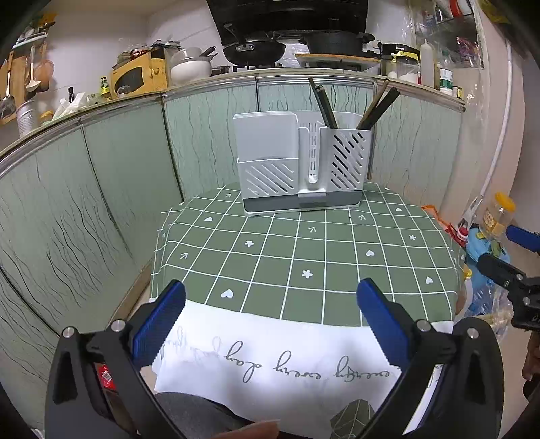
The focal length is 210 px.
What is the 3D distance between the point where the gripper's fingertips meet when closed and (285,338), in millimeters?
116

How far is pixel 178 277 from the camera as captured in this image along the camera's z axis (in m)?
0.276

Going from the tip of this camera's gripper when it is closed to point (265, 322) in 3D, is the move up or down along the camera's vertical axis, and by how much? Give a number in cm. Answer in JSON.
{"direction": "down", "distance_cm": 7.7}

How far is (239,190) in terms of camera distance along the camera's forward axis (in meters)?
0.487

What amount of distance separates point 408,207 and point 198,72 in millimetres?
902

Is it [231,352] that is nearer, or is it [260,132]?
[231,352]

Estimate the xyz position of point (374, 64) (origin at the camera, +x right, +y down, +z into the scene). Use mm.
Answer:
(492, -755, 667)

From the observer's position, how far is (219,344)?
0.635 ft

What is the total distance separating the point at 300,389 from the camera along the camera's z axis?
0.152m

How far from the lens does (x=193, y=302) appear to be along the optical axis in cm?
24.2

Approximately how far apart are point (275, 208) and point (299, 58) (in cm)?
80.0

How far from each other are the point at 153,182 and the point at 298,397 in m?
0.918

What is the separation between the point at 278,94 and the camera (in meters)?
0.669

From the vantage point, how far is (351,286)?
25.2cm

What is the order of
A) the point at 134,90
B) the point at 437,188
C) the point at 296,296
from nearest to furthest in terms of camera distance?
the point at 296,296, the point at 437,188, the point at 134,90

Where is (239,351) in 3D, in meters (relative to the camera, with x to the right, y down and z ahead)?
(-0.033, 0.133, 0.188)

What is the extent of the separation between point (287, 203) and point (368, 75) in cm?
62.3

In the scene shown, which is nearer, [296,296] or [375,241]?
[296,296]

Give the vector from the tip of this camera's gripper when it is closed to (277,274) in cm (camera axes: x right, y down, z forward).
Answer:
(1.1, 3.3, 14.9)

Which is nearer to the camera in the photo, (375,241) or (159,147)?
(375,241)

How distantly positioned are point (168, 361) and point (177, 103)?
0.936m

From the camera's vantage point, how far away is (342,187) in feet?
1.228

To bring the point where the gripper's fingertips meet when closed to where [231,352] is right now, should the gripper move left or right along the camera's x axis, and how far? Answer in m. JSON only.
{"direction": "left", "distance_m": 0.041}

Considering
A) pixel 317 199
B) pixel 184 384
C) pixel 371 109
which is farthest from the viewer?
pixel 317 199

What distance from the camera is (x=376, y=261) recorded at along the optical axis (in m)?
0.283

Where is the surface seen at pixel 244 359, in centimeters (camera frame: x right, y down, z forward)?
(-2.7, 13.8, 18.0)

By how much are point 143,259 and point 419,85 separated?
134.6 cm
